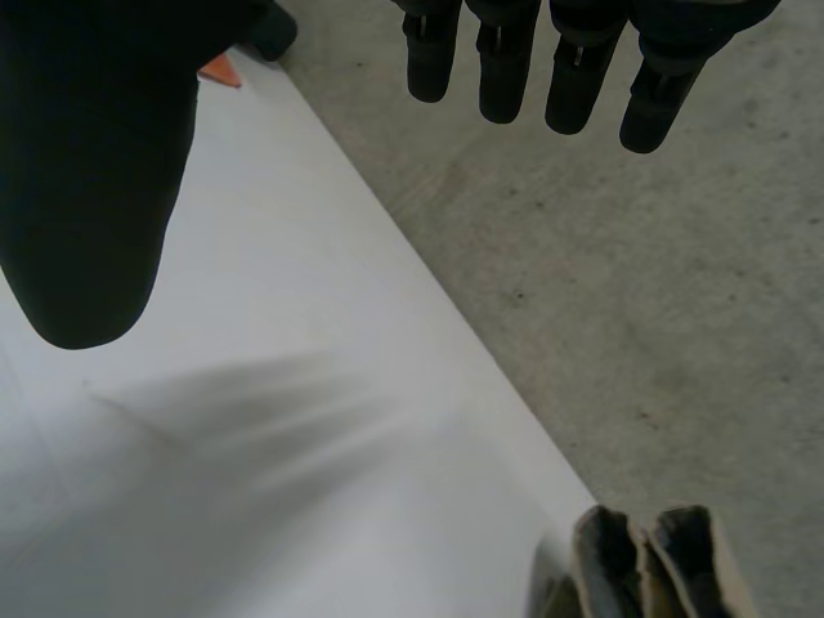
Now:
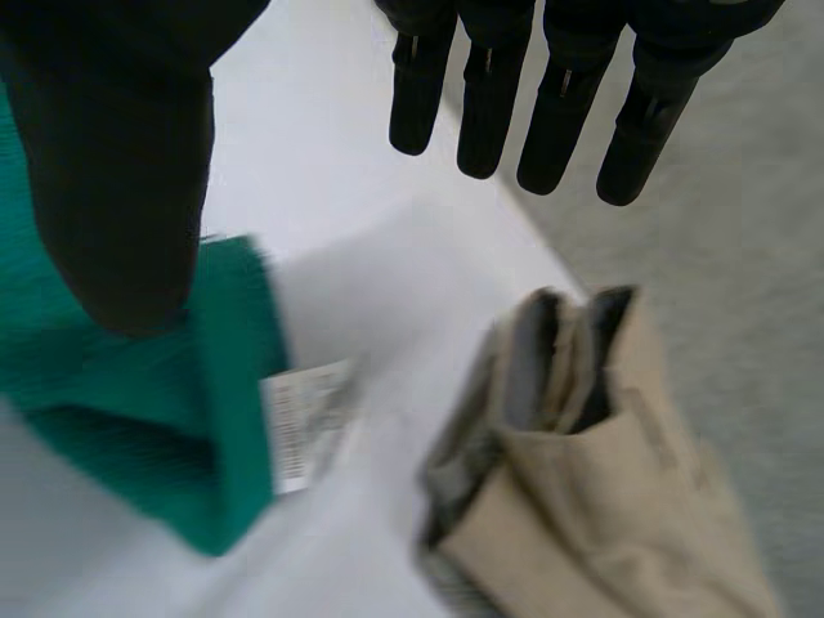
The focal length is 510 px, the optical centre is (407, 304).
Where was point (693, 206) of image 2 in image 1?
[706, 426]
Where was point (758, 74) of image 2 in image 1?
[746, 312]
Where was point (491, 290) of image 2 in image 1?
[529, 505]
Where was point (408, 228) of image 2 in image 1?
[453, 437]
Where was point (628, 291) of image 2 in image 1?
[697, 512]
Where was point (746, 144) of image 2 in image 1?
[746, 371]
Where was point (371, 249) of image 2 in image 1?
[425, 457]
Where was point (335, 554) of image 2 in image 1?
out of view
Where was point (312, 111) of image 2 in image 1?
[367, 321]
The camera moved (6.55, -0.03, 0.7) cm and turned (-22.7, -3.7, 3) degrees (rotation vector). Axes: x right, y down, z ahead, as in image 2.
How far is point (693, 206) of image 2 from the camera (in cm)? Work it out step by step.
In image 1: (706, 426)
Lens distortion: small
Without the rotation = (706, 426) rotated by (22.7, 3.7, -3) degrees = (750, 204)
Disparity in x = 750 - 693 = 57 px
Pixels from centre = 750 - 407 = 343 px
Depth = (focal length * move right - pixels from centre * move ahead) / disparity = (510 * 6.55 - 343 * 0.7) / 57 = (3340.5 - 240.1) / 57 = 3100.4 / 57 = 54.4 cm
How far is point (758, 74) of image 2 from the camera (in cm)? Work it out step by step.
In image 1: (746, 312)
Lens distortion: small
Without the rotation = (746, 312) rotated by (22.7, 3.7, -3) degrees = (823, 73)
Disparity in x = 823 - 758 = 65 px
Pixels from centre = 823 - 407 = 416 px
Depth = (focal length * move right - pixels from centre * move ahead) / disparity = (510 * 6.55 - 416 * 0.7) / 65 = (3340.5 - 291.2) / 65 = 3049.3 / 65 = 46.9 cm
